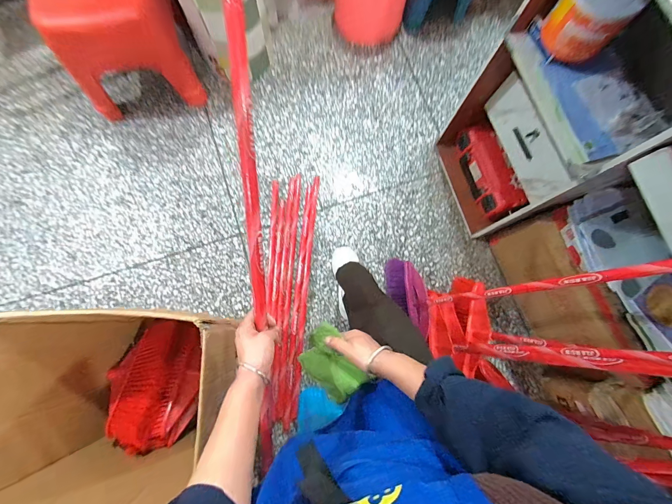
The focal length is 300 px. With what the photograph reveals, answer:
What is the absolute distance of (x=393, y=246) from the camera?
41.80 inches

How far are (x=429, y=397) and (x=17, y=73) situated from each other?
1614 mm

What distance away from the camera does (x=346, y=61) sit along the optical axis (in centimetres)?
113.5

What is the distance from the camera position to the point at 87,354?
763mm

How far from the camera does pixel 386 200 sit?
3.551 ft

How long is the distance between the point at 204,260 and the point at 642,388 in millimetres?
1276

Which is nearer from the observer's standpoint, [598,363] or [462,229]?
[598,363]

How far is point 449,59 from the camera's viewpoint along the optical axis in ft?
3.725

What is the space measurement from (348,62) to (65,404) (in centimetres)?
133.8

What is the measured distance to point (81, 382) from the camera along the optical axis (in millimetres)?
763

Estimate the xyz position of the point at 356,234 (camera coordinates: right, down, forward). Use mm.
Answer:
(73, -63, 1063)

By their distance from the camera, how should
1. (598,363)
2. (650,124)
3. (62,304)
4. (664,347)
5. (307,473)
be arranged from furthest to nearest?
(62,304), (664,347), (650,124), (598,363), (307,473)

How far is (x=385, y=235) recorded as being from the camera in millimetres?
1065

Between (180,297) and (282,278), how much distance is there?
1.113ft

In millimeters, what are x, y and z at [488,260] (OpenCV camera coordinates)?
(534, 31, 1060)

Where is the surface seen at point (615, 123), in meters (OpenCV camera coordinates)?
(0.556, -0.255, 0.602)

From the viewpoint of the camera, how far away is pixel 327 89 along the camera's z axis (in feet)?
3.703

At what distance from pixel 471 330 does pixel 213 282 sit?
2.755 ft

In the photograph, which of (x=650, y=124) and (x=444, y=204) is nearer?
(x=650, y=124)

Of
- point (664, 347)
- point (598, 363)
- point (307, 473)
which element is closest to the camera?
point (307, 473)

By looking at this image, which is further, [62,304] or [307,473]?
[62,304]

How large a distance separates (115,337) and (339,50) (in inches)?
47.97

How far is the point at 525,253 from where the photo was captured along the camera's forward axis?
0.915 metres
